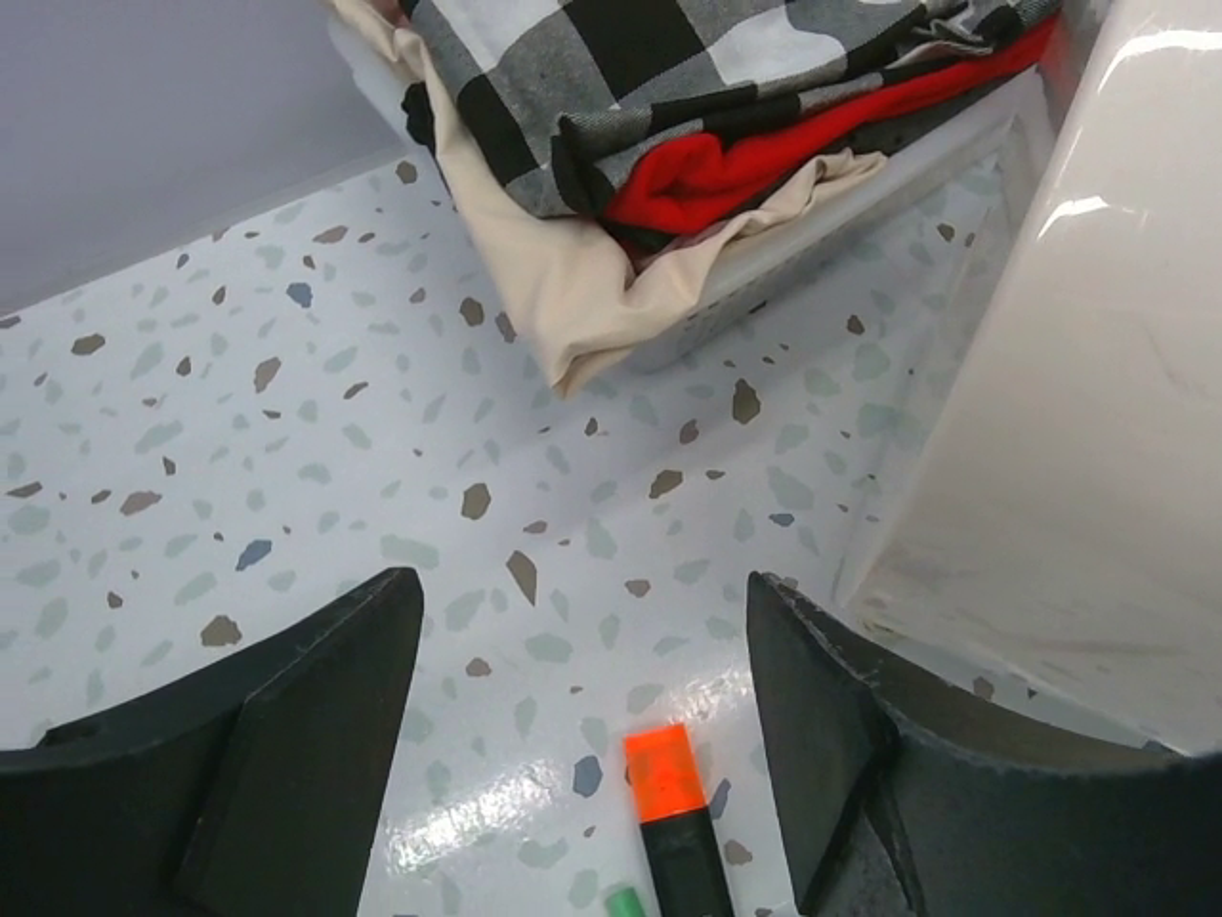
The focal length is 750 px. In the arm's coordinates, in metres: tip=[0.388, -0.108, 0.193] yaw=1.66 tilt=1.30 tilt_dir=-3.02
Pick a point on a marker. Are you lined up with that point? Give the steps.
Marker: pixel (673, 810)
Spot straight below the gripper: (646, 716)
Offset right in the picture ≈ 0.011 m
Offset up in the picture ≈ -0.036 m
Picture right, in the arm's axes = (cos(yaw), sin(yaw)) = (cos(1.66), sin(1.66)) = (-0.089, 0.996)
Picture up, in the arm's axes = (-sin(yaw), cos(yaw)) = (-0.996, -0.089)
Move = offset right · picture right + offset up · picture up = 0.011 · (-0.089, 0.996) + (-0.036) · (-0.996, -0.089) = (0.035, 0.014) m
Target = tip + move = (0.388, -0.108) + (0.035, 0.014) = (0.423, -0.094) m
Distance to move = √(0.035² + 0.014²) = 0.038 m
Lined up (within 0.02 m)? 0.038 ≥ 0.02, so no
